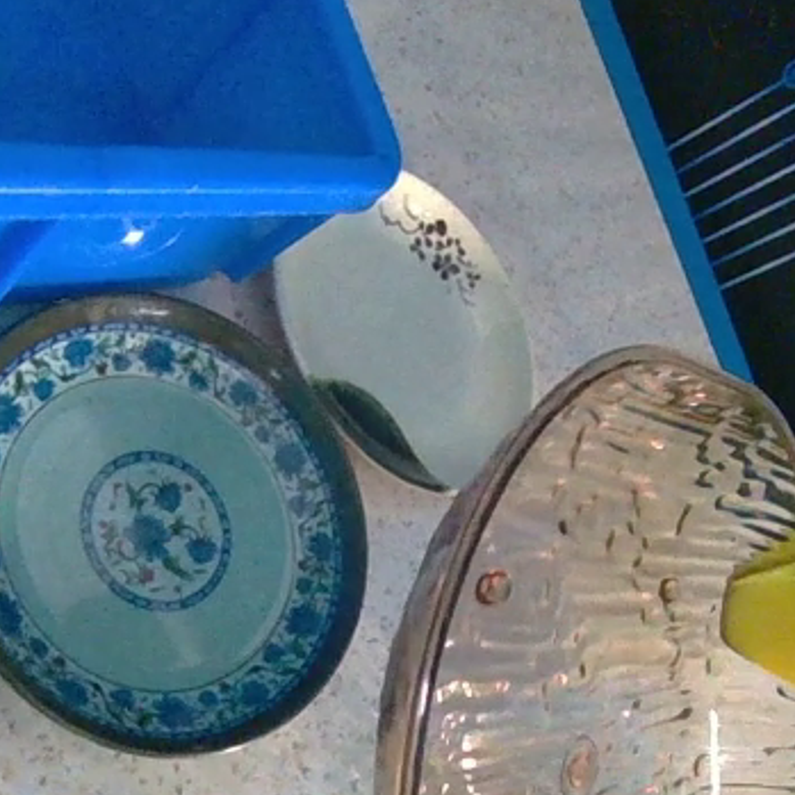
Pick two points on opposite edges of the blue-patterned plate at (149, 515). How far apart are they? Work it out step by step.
Real span: about 14.6 cm
Edges: (134, 296), (166, 753)
Span in pixels = sqrt((166 - 134)^2 + (753 - 296)^2) = 458 px
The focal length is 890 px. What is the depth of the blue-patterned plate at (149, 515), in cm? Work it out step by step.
Distance = focal length * real span / span in pixels = 890 * 14.6 / 458 = 28.4 cm
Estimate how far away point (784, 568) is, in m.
0.191
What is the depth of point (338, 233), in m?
0.382
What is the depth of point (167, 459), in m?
0.299
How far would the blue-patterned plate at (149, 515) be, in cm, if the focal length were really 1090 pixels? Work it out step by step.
Distance = focal length * real span / span in pixels = 1090 * 14.6 / 458 = 34.7 cm
